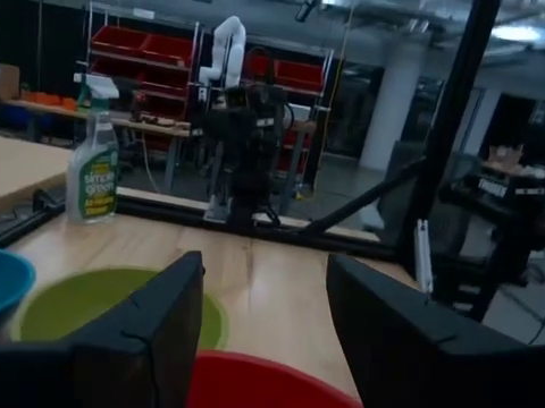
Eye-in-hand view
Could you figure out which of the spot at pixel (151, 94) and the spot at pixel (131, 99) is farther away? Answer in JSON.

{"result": "spot at pixel (151, 94)"}

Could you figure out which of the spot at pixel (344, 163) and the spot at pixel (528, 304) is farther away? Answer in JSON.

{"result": "spot at pixel (344, 163)"}

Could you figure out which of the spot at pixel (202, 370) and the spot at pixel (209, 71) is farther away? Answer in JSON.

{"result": "spot at pixel (209, 71)"}

